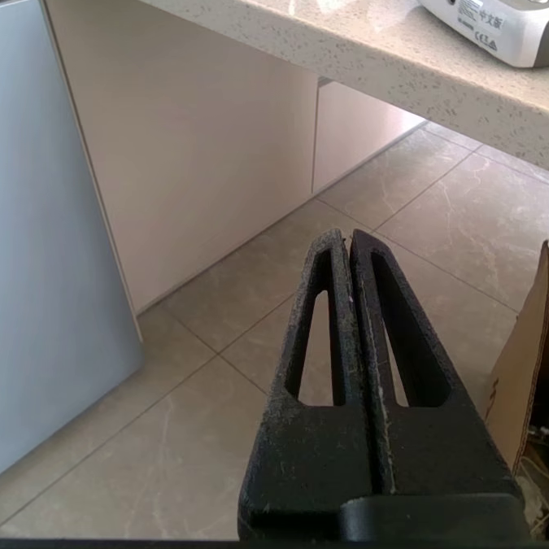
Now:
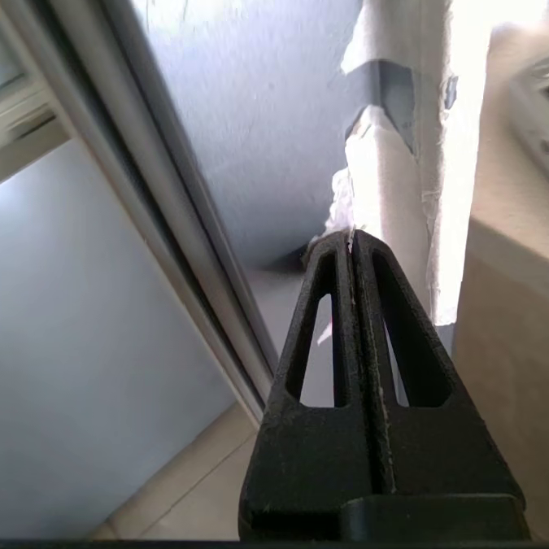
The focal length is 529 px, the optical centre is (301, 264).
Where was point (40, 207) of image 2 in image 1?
out of view
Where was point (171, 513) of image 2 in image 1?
[15, 518]
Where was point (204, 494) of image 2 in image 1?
[62, 494]
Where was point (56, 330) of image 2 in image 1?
out of view
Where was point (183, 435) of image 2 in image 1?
[43, 426]
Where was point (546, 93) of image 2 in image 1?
out of view
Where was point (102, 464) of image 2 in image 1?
out of view
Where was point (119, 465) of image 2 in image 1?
out of view
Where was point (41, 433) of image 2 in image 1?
out of view
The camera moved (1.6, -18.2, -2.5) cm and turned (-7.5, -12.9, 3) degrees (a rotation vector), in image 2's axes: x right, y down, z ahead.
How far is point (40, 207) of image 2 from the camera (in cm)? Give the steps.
Match in image 1: out of view, so can't triangulate
Depth by eye ≈ 66.0 cm
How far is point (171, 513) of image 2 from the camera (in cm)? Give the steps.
Match in image 1: (15, 518)
Lens distortion: small
Without the rotation = (15, 518) rotated by (7.5, 12.9, -3) degrees = (174, 430)
Disparity in y = 430 − 513 = -83 px
Pixels from centre = 430 − 264 = 166 px
Depth = (focal length × move down − pixels from centre × move ahead) / disparity = (529 × (-18.2) − 166 × (-2.5)) / (-83) = (-9627.8 − (-415)) / (-83) = -9212.8 / (-83) = 111.0 cm
